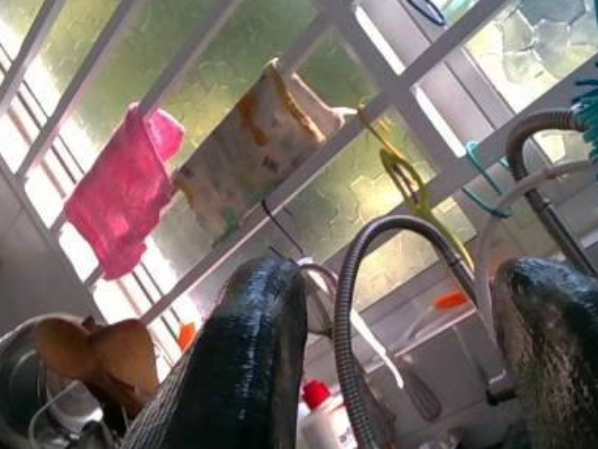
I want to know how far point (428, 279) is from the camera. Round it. 71 cm or so.
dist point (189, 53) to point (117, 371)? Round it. Straight line: 39 cm.
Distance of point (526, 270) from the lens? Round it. 9 cm or so.
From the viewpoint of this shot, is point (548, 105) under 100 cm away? yes
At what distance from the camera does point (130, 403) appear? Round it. Close to 73 cm.
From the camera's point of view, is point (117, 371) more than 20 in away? yes
